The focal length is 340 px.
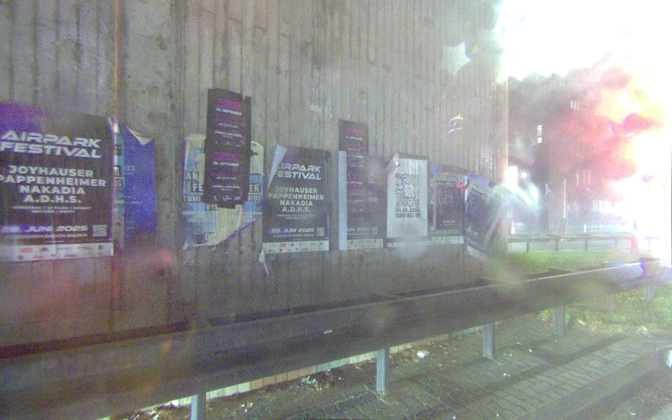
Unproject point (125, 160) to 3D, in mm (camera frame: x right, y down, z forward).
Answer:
(-1406, -331, 2278)

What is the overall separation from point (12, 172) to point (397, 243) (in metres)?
2.89

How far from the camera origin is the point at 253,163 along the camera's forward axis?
106 inches

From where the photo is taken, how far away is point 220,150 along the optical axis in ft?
8.16

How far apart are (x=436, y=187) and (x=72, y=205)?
315cm

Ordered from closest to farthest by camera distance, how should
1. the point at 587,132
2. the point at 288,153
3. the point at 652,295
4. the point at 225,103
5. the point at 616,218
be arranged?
1. the point at 225,103
2. the point at 288,153
3. the point at 652,295
4. the point at 587,132
5. the point at 616,218

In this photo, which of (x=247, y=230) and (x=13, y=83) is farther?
(x=247, y=230)

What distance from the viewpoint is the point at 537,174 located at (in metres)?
43.5

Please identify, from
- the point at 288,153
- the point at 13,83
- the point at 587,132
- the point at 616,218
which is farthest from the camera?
the point at 616,218

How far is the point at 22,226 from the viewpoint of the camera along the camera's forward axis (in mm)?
1941

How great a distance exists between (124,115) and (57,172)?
0.51 meters

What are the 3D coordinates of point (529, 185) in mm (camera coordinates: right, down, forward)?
(24465, -3346, 44252)

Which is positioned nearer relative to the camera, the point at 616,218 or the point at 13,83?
the point at 13,83

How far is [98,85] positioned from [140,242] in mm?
967

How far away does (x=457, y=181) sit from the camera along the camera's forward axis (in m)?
3.91

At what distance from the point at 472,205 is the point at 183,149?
3027mm

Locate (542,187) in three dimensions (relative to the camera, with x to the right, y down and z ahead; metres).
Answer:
(25.38, -2.95, 42.88)

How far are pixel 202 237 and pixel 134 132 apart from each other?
2.62 ft

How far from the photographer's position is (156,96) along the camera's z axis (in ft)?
7.67

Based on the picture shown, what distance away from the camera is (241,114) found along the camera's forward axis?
2.60 metres

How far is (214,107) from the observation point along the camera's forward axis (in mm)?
2478

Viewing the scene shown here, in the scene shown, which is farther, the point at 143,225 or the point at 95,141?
the point at 143,225

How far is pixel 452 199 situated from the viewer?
3.90 meters
